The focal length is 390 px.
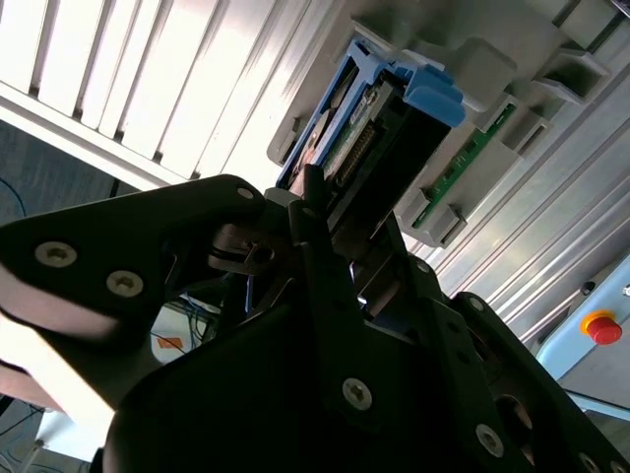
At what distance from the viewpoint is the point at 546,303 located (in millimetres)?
453

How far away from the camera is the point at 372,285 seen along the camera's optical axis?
0.429 ft

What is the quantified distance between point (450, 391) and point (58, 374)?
0.237 ft

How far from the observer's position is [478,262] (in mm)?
429

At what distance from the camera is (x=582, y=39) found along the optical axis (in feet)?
1.041

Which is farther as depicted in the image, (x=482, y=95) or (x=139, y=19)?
(x=139, y=19)

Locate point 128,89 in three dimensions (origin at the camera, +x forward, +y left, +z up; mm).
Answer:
(348, 167, 130)

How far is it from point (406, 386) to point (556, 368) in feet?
1.552

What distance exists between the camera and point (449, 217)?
37.7 cm

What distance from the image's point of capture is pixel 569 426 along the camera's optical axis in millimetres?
86

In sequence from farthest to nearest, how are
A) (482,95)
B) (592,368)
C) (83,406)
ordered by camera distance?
(592,368) → (482,95) → (83,406)

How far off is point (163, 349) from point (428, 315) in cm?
158.0

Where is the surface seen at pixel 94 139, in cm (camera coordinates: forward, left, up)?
(37.1, 21.1, 9.1)

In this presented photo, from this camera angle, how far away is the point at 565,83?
1.027ft

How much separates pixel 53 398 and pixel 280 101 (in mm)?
316

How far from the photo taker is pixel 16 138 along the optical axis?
122.6 centimetres

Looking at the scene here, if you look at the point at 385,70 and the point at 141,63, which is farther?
the point at 141,63
